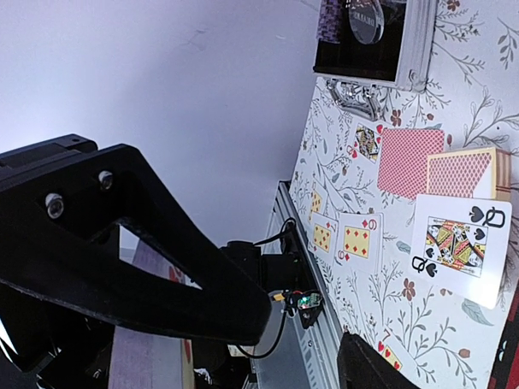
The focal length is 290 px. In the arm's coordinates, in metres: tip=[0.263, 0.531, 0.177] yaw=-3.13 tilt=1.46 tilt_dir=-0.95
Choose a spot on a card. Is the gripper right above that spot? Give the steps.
Card: at (461, 234)
Going straight down, the gripper lands at: (250, 352)
Offset right in the picture ≈ -0.011 m (as if seen from straight overhead; perspective puts the point's pixel right of the landing spot)
Offset up in the picture ≈ 0.055 m
Picture right, in the arm's axes = (cos(yaw), sin(yaw)) = (cos(-3.13), sin(-3.13)) = (-1.000, -0.012)
Picture up, in the arm's axes = (-sin(yaw), cos(yaw)) = (0.012, -1.000)
Move = offset right · picture right + offset up · picture up = -0.011 · (-1.000, -0.012) + 0.055 · (0.012, -1.000) = (0.012, -0.055) m
Goal = tip + move = (0.263, 0.531) + (0.012, -0.055) = (0.275, 0.476) m
Length of the move = √(0.012² + (-0.055)²) = 0.056 m
Lined up (within 0.02 m)? 0.056 ≥ 0.02, so no
